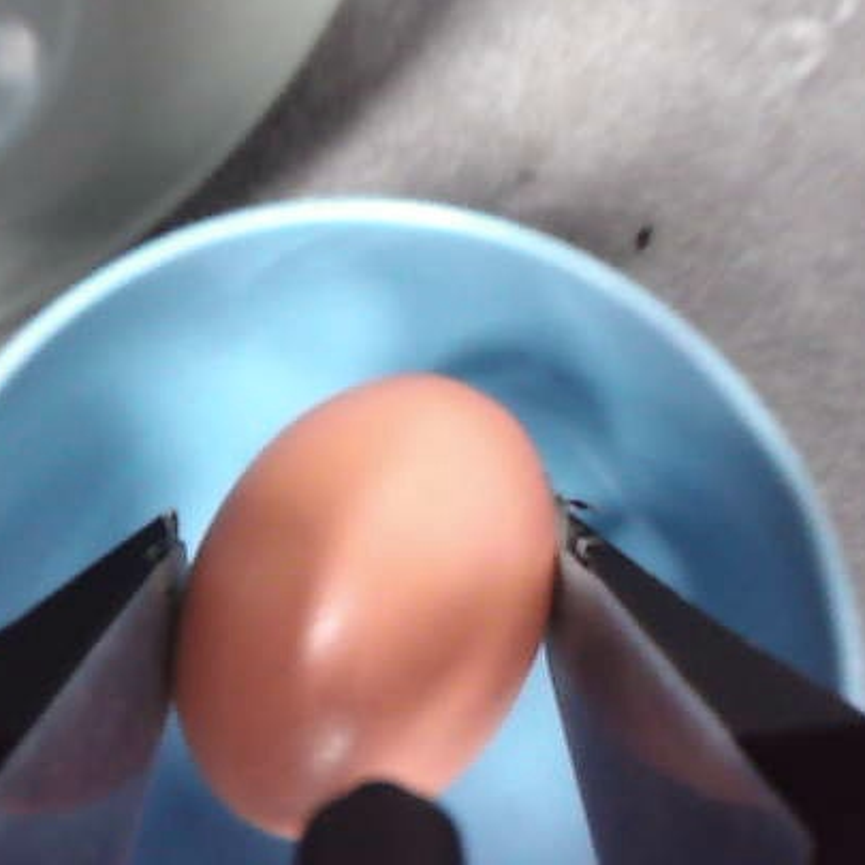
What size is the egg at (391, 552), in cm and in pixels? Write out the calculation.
Actual size: about 5.6 cm
Opposite edges: (257, 822), (473, 389)
Size in the image = sqrt((473 - 257)^2 + (822 - 389)^2) = 484 px
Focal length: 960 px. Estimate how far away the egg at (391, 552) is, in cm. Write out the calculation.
Depth = focal length * actual size / size in the image = 960 * 5.6 / 484 = 11.1 cm
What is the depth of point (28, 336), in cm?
12.3
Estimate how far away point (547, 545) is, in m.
0.118
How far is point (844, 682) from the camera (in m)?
0.111
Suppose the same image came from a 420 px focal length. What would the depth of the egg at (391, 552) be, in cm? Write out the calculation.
Depth = focal length * actual size / size in the image = 420 * 5.6 / 484 = 4.9 cm
